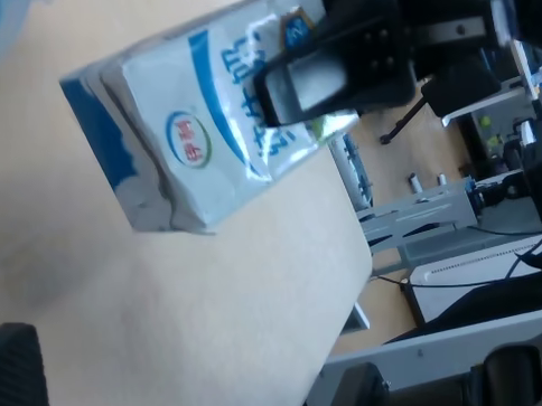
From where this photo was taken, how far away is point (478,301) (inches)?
41.3 in.
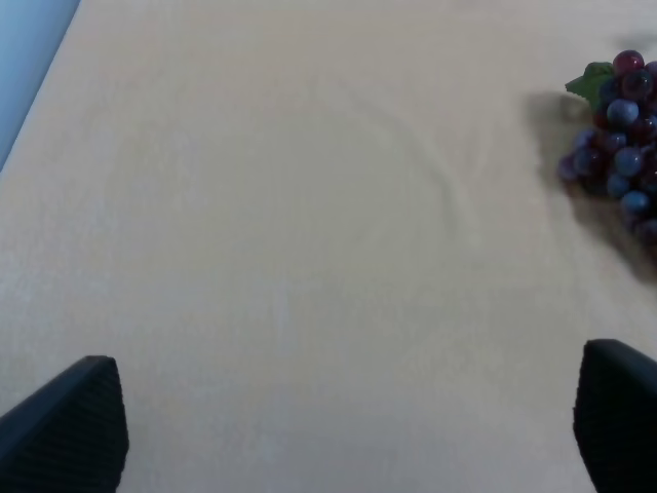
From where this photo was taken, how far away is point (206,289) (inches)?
16.0 in.
